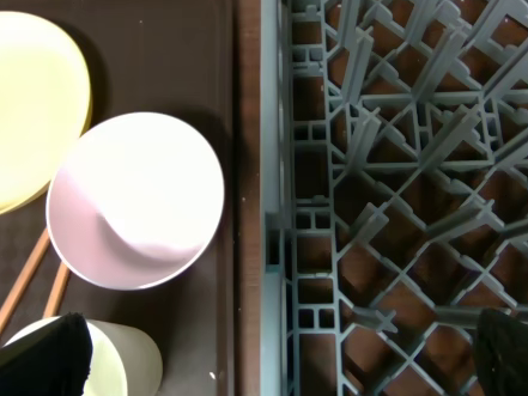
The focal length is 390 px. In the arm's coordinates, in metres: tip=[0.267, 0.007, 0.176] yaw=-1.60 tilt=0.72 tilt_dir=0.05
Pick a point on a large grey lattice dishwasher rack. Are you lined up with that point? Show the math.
Large grey lattice dishwasher rack: pixel (302, 144)
Going straight down, the gripper lands at: (287, 332)
Offset right in the image ≈ 0.008 m
Offset up in the image ≈ 0.130 m
Image right, in the arm's axes = (cos(yaw), sin(yaw)) = (cos(-1.60), sin(-1.60)) = (-0.029, -1.000)
Image up, in the arm's axes = (-sin(yaw), cos(yaw)) = (1.000, -0.029)
Move = offset right × image right + offset up × image up = 0.008 × (-0.029, -1.000) + 0.130 × (1.000, -0.029) = (0.130, -0.012) m
Goal = tip + move = (0.267, 0.007) + (0.130, -0.012) = (0.397, -0.005) m
Length of the move = √(0.130² + (-0.012)²) = 0.131 m
Lined up (within 0.02 m)? 0.131 ≥ 0.02, so no
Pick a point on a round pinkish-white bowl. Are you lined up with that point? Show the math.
Round pinkish-white bowl: pixel (135, 199)
Going straight down, the gripper lands at: (287, 332)
Offset right in the image ≈ -0.119 m
Offset up in the image ≈ 0.092 m
Image right, in the arm's axes = (cos(yaw), sin(yaw)) = (cos(-1.60), sin(-1.60)) = (-0.029, -1.000)
Image up, in the arm's axes = (-sin(yaw), cos(yaw)) = (1.000, -0.029)
Move = offset right × image right + offset up × image up = -0.119 × (-0.029, -1.000) + 0.092 × (1.000, -0.029) = (0.095, 0.116) m
Goal = tip + move = (0.267, 0.007) + (0.095, 0.116) = (0.362, 0.123) m
Length of the move = √(0.095² + 0.116²) = 0.150 m
Lined up (within 0.02 m)? 0.150 ≥ 0.02, so no
